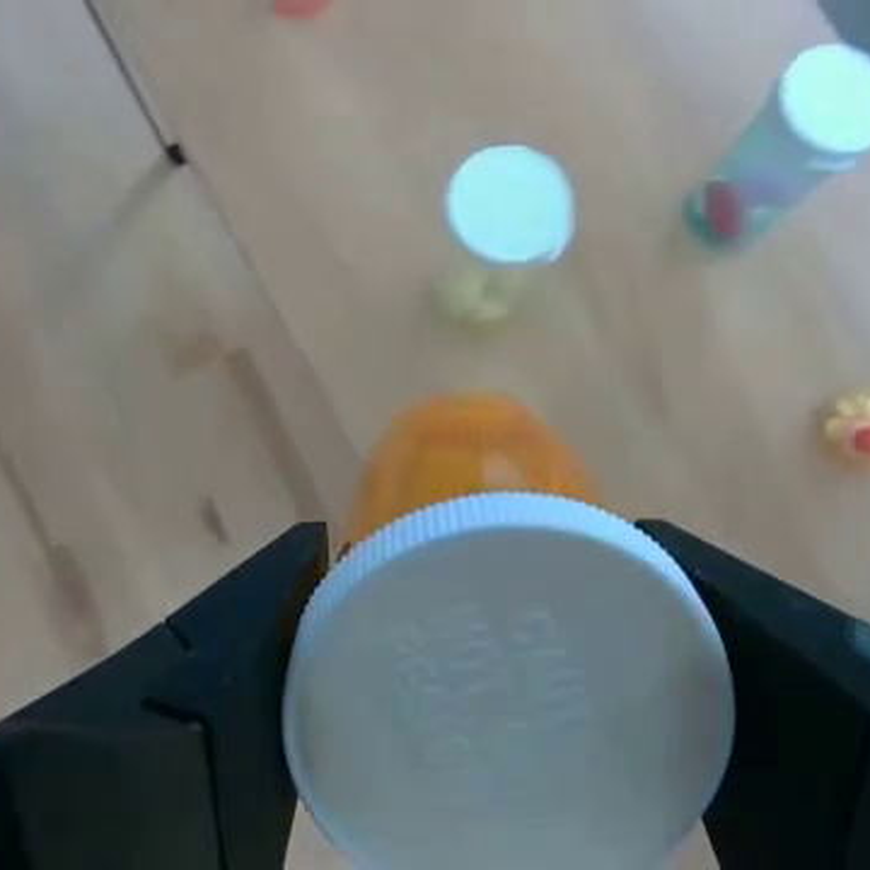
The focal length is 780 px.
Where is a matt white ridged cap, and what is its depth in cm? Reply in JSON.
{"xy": [508, 677], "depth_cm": 7.3}
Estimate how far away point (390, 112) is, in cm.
22.8
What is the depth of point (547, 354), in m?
0.220
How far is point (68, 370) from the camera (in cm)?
35.5
